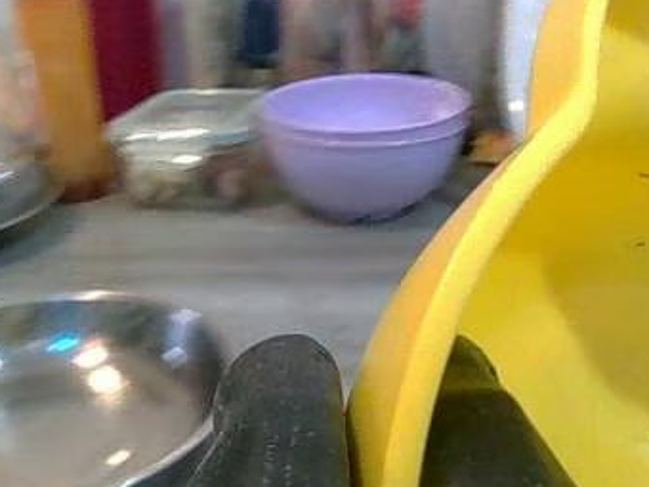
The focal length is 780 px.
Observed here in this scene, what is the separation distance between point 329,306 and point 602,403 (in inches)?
11.14

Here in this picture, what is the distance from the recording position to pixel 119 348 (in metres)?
0.331

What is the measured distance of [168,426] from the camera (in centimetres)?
29.1

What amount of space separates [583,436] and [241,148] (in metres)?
0.452

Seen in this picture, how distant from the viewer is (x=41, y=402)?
31.3cm

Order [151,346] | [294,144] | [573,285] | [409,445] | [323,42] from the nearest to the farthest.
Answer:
[409,445], [573,285], [151,346], [294,144], [323,42]

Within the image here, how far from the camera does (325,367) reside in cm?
7.9

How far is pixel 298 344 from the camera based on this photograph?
0.087 metres

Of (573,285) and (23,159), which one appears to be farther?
(23,159)

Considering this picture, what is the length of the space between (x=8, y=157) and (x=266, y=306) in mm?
223

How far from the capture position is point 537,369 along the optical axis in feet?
0.411

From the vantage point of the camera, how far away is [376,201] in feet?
1.711

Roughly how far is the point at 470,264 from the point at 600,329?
0.078m

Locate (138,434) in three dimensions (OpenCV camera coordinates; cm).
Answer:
(-7.2, 7.4, 29.1)

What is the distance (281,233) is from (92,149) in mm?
183

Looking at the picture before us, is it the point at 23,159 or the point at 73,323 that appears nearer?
the point at 73,323

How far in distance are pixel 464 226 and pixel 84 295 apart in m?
0.307

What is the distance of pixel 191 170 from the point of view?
21.93 inches

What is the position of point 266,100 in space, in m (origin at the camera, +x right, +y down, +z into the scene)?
(-0.041, -0.098, 0.547)

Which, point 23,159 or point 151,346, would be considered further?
point 23,159

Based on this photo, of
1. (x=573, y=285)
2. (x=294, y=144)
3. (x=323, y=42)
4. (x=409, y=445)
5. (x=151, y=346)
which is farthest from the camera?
(x=323, y=42)

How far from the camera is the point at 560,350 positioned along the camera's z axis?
0.130 m

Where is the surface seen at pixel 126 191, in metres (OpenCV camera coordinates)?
(-0.146, -0.038, 0.570)
